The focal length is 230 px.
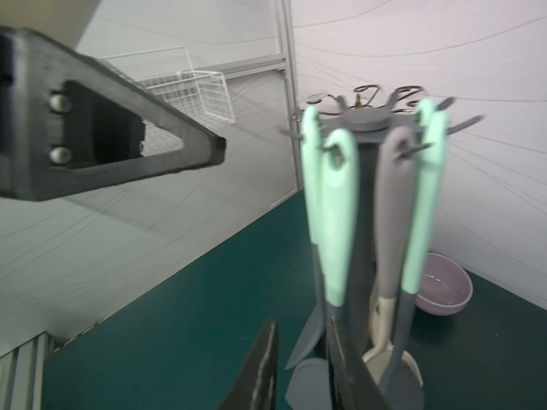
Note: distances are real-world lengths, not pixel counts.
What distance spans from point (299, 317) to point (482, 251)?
411mm

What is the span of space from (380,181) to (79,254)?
62.8cm

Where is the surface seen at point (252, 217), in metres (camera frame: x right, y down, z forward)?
(-0.064, 0.036, 0.772)

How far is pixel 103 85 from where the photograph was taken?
0.11 meters

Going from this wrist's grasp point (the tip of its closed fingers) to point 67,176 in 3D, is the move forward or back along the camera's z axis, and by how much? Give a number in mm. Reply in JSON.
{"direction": "forward", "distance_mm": 20}

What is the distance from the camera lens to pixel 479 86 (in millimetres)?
339

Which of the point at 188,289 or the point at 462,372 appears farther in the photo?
the point at 188,289

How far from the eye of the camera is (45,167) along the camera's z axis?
0.377 ft

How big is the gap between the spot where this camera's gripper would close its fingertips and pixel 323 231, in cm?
5.2

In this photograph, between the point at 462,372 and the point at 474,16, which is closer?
the point at 474,16

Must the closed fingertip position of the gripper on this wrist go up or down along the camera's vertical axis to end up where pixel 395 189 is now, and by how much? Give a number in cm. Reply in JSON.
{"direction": "up", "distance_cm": 5.5}

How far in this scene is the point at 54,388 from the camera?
0.47m

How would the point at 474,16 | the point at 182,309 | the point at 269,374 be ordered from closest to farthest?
the point at 269,374
the point at 474,16
the point at 182,309

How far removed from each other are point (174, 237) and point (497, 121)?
728 mm

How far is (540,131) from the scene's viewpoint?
308 millimetres

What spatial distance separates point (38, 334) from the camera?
0.55 meters

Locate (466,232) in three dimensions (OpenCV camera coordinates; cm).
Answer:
(42.0, 5.6, 45.5)

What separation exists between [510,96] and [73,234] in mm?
820

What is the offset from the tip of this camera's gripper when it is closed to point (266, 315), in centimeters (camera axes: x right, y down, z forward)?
(-2.3, 16.9, 39.9)

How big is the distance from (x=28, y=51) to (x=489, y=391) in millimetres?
587

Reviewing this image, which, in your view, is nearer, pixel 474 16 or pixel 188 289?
pixel 474 16

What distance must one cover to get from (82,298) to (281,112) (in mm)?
653

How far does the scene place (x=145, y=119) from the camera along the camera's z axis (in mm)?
121

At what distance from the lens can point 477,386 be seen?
332 millimetres

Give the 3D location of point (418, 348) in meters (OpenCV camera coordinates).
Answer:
(0.261, 0.240, 0.390)

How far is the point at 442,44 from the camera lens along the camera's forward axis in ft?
1.16

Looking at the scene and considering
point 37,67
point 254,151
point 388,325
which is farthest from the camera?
point 254,151
